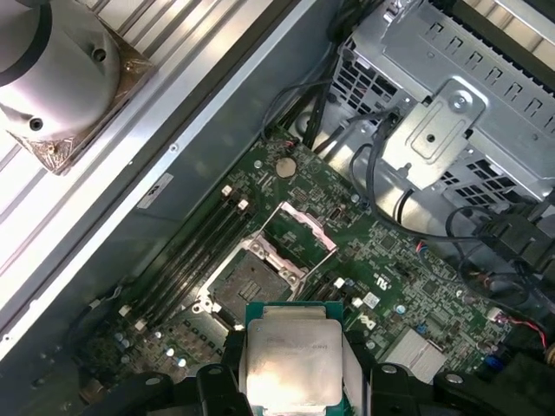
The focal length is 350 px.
The camera sees the chip @ [290, 362] at a depth of 154 millimetres.
The picture puts point [331, 295] at a depth of 326 millimetres.
The real-world distance between the cpu cover @ [311, 225] and the chip @ [290, 362] is approximately 188 millimetres.
